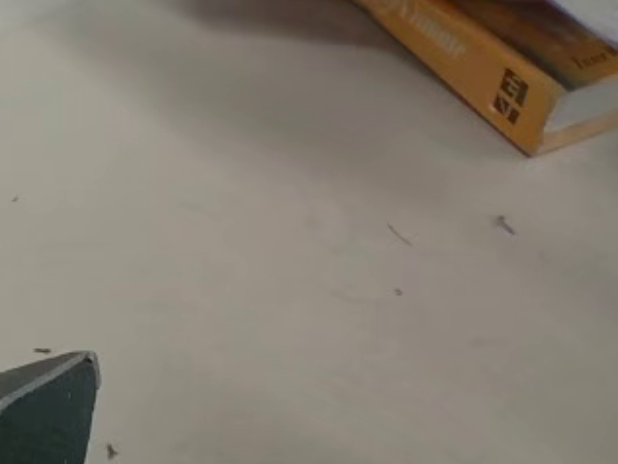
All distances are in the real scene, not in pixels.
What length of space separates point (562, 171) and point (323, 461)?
0.152 m

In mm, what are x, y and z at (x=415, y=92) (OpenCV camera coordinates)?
(37, -47, 276)

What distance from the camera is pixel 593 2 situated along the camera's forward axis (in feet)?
0.780

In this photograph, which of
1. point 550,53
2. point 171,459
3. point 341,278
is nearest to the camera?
point 171,459

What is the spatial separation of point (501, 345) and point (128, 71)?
0.139m

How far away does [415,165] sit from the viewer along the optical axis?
24.3 centimetres

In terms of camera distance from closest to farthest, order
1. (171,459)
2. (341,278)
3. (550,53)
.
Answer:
(171,459) < (341,278) < (550,53)

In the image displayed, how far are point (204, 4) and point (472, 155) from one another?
11.0cm

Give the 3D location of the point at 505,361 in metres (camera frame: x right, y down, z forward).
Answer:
(0.048, 0.031, 0.187)

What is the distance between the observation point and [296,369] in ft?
0.557

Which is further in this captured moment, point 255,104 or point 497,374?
point 255,104

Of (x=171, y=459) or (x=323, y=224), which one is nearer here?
(x=171, y=459)

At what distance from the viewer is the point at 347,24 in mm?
300

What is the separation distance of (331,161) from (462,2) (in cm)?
8.6

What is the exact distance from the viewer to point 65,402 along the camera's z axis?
0.089 meters

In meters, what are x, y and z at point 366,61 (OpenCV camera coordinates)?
(0.020, -0.059, 0.284)

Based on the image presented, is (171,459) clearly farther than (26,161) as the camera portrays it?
No

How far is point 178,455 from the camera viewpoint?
146 mm

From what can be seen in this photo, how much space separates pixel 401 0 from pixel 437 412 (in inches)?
6.64

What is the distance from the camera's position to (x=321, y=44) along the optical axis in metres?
0.285

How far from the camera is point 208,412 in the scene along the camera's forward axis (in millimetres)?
155

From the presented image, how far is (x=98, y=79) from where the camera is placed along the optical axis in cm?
23.8

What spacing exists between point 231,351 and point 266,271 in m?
0.028
